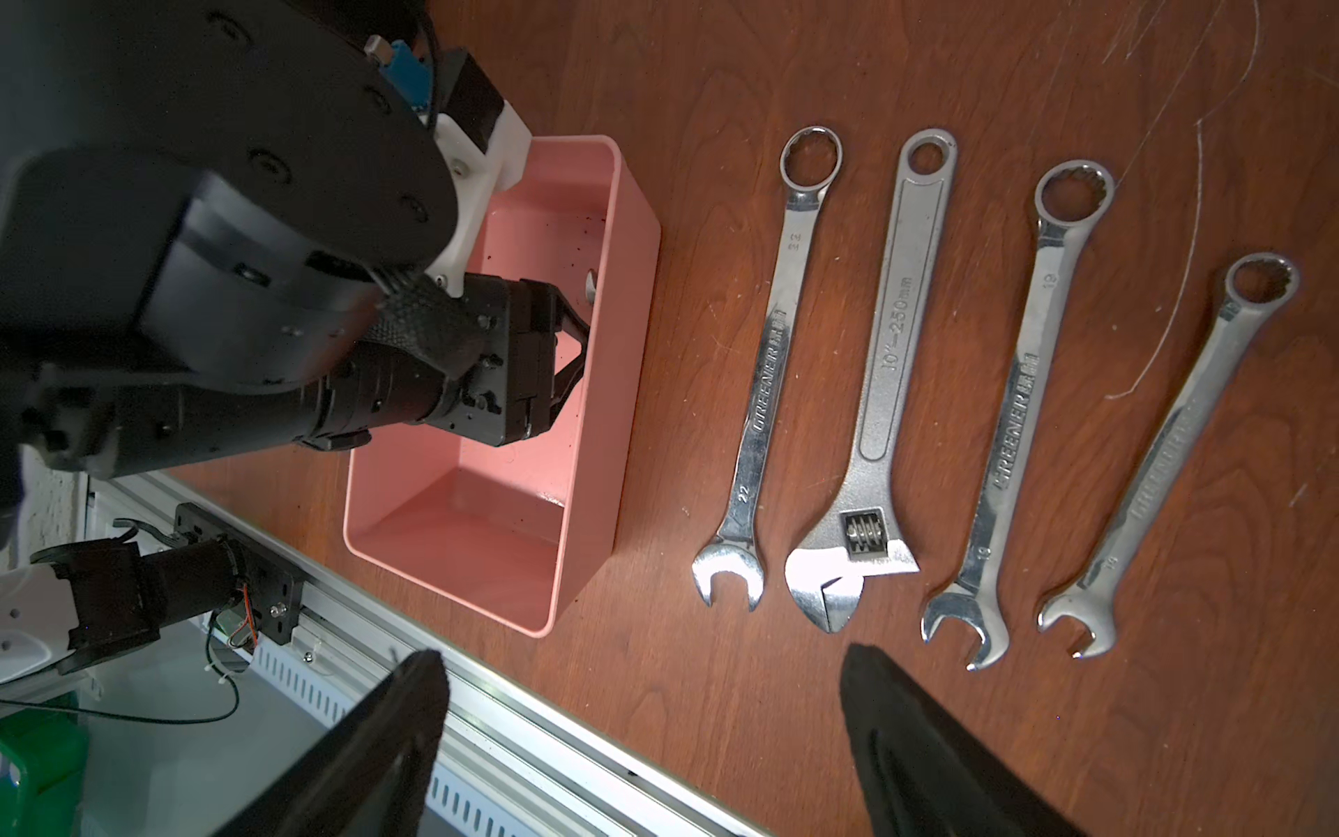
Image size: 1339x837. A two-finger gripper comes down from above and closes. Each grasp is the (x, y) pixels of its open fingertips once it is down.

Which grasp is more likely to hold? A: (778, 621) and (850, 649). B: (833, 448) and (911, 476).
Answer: B

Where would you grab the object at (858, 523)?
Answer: [[838, 385], [926, 408]]

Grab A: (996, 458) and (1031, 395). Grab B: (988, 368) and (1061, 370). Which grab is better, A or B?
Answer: B

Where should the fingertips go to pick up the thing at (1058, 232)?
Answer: [[967, 418], [1062, 438]]

